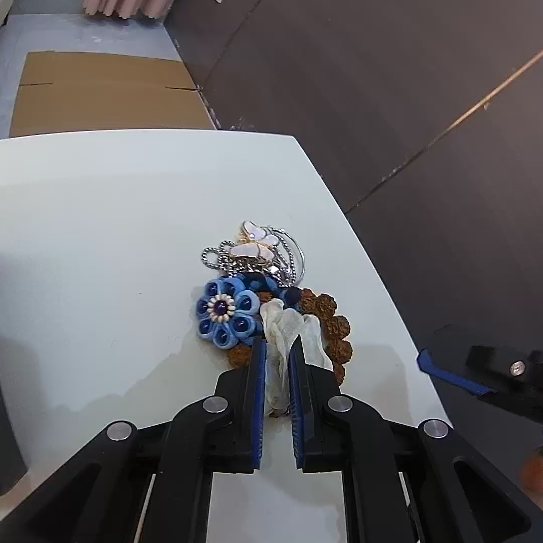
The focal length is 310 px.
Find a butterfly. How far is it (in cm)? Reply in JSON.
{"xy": [258, 242], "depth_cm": 22.2}
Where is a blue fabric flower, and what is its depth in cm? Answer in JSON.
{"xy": [227, 308], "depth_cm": 16.7}
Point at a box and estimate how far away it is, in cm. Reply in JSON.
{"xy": [66, 91], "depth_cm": 70.4}
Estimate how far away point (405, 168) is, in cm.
58.7
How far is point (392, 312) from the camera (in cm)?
28.1
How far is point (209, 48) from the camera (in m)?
0.967
